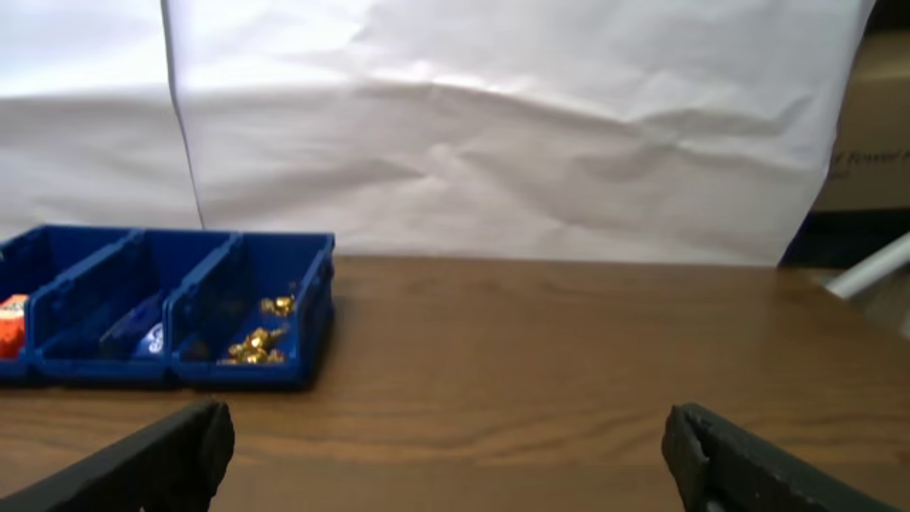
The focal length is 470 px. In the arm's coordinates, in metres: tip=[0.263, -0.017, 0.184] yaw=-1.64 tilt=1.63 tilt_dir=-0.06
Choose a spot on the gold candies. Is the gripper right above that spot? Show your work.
Gold candies: at (259, 342)
Where the gripper would land: below the picture
Offset right in the picture ~ -0.173 m
Offset up in the picture ~ 0.269 m
Picture right, in the arm's axes = (cos(yaw), sin(yaw)) = (cos(-1.64), sin(-1.64)) = (-0.069, -0.998)
Picture up, in the arm's axes = (-sin(yaw), cos(yaw)) = (0.998, -0.069)
Move = offset right * picture right + offset up * picture up = -0.173 * (-0.069, -0.998) + 0.269 * (0.998, -0.069) = (0.280, 0.154) m
Goal = tip + move = (0.263, -0.017) + (0.280, 0.154) = (0.543, 0.137) m
Distance to move = sqrt(0.280**2 + 0.154**2) = 0.320 m
Lined up (within 0.02 m)? 0.320 >= 0.02, so no
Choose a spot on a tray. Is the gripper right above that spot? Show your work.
Tray: at (243, 373)
Where the gripper would land: below the picture
Offset right in the picture ~ -0.161 m
Offset up in the picture ~ 0.209 m
Picture right, in the arm's axes = (cos(yaw), sin(yaw)) = (cos(-1.64), sin(-1.64)) = (-0.069, -0.998)
Picture up, in the arm's axes = (-sin(yaw), cos(yaw)) = (0.998, -0.069)
Move = offset right * picture right + offset up * picture up = -0.161 * (-0.069, -0.998) + 0.209 * (0.998, -0.069) = (0.220, 0.146) m
Goal = tip + move = (0.263, -0.017) + (0.220, 0.146) = (0.483, 0.129) m
Distance to move = sqrt(0.220**2 + 0.146**2) = 0.264 m
Lined up (within 0.02 m)? 0.264 >= 0.02, so no
